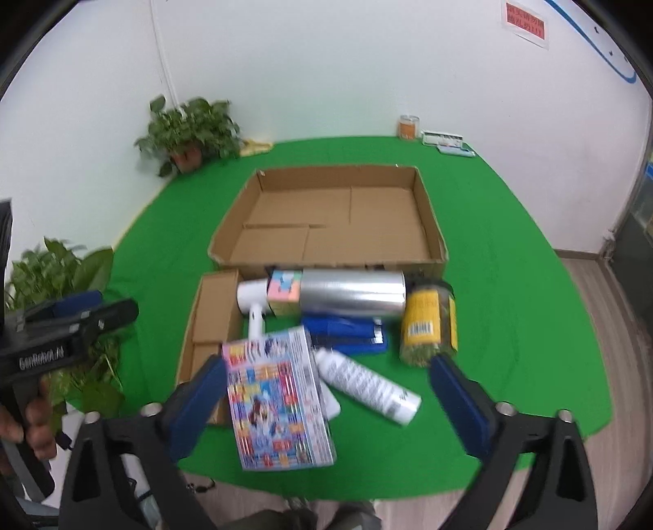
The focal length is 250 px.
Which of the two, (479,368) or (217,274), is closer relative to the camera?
(479,368)

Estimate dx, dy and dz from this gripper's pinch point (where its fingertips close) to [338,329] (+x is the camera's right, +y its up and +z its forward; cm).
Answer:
(1.8, -3.2, 23.1)

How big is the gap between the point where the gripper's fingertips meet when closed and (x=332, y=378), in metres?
0.21

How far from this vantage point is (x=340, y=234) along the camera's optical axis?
1.728 feet

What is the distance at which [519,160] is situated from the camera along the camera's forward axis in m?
0.84

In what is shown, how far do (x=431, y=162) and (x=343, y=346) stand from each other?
71.5cm

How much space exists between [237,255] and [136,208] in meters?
0.66

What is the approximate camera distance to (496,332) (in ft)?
1.12

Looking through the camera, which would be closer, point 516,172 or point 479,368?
point 479,368

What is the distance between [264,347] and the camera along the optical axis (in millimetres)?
322

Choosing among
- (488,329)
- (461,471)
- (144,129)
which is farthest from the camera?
(144,129)

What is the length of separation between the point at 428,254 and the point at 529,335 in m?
0.25

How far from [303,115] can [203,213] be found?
60.0 cm

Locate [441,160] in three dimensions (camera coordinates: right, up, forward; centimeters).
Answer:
(40.9, 42.6, 74.3)

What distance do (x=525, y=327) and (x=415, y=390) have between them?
9.34 inches

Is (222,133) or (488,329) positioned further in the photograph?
(222,133)

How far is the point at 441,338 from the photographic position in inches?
11.42

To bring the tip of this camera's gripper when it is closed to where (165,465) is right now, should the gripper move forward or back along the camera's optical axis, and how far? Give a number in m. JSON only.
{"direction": "back", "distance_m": 0.087}

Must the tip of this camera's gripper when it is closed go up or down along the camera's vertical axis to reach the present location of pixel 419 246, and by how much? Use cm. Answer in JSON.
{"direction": "up", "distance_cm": 10.7}

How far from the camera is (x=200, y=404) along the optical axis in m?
0.08

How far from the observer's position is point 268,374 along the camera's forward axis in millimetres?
305

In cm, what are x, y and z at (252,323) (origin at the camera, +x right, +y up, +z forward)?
(-11.8, -6.6, 39.1)

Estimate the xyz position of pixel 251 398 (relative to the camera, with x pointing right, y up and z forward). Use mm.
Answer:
(-97, -153, 294)

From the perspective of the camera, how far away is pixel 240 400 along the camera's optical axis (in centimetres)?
29.5

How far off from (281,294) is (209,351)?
0.15 meters

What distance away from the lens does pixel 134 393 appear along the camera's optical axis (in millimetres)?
349

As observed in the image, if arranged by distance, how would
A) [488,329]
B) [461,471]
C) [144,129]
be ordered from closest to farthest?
[461,471], [488,329], [144,129]
